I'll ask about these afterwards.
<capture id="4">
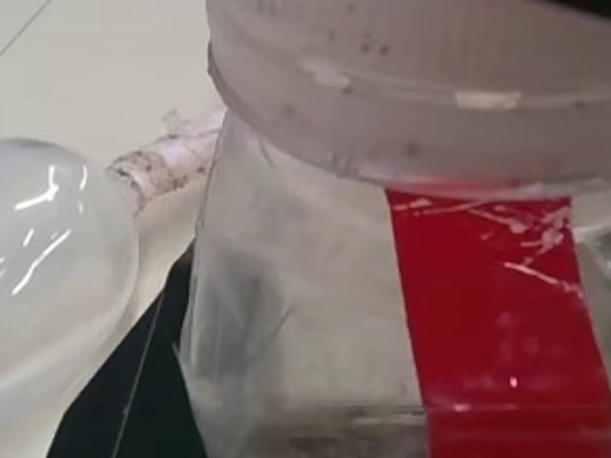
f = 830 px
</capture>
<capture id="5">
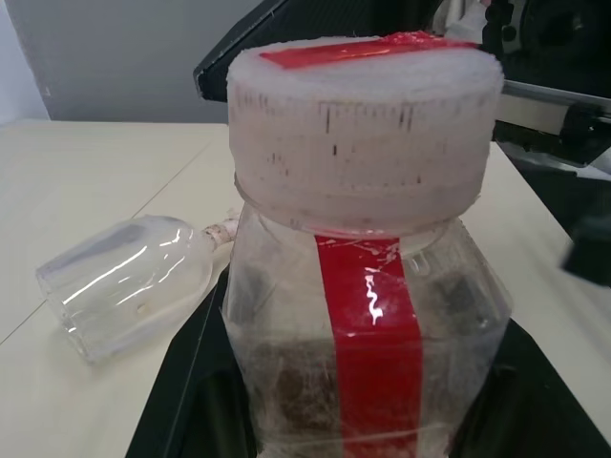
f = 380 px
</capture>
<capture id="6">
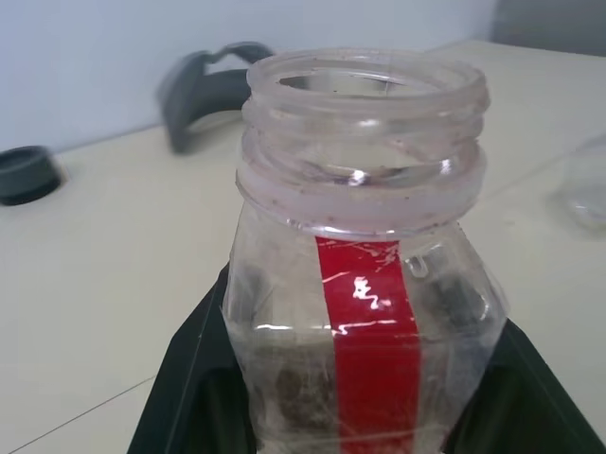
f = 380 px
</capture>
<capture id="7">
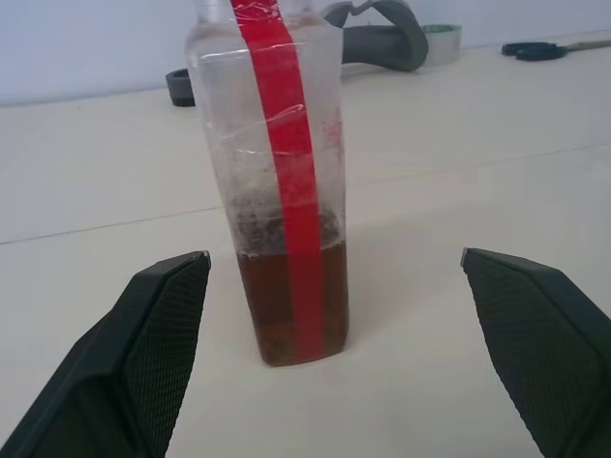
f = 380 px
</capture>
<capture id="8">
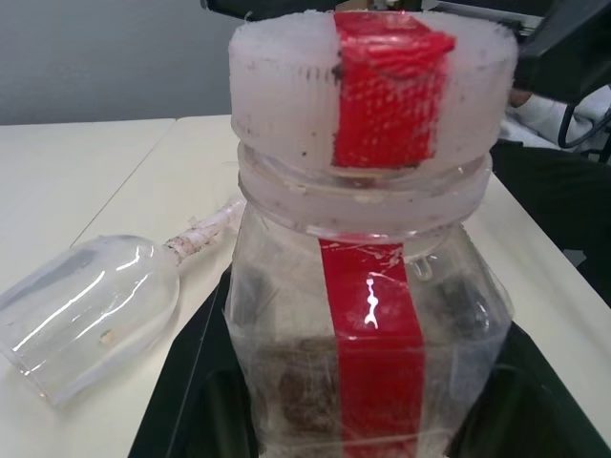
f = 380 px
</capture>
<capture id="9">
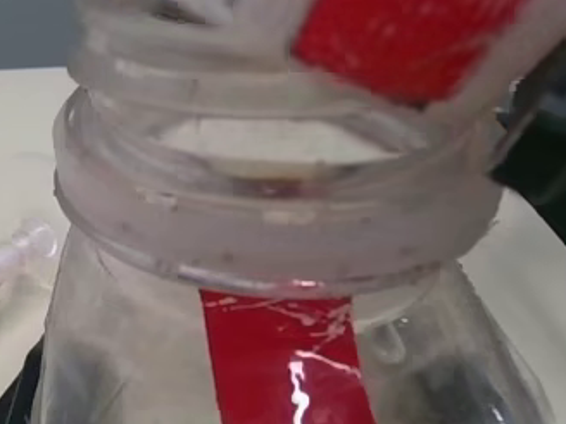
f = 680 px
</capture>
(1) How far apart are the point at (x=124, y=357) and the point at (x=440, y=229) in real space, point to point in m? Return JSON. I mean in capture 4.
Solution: {"estimate_m": 0.03}
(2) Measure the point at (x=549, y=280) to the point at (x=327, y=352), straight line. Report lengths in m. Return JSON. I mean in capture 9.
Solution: {"estimate_m": 0.32}
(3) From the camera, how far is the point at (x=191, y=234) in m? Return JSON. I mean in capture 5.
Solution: {"estimate_m": 0.24}
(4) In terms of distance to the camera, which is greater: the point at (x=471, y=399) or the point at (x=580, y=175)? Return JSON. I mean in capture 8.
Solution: {"estimate": "point at (x=580, y=175)"}
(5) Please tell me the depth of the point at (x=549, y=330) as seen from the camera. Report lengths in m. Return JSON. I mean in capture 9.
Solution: {"estimate_m": 0.33}
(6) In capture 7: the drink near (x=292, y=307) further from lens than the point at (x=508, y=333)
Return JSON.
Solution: {"estimate": true}
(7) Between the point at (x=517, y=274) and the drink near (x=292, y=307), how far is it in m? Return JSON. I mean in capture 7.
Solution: {"estimate_m": 0.09}
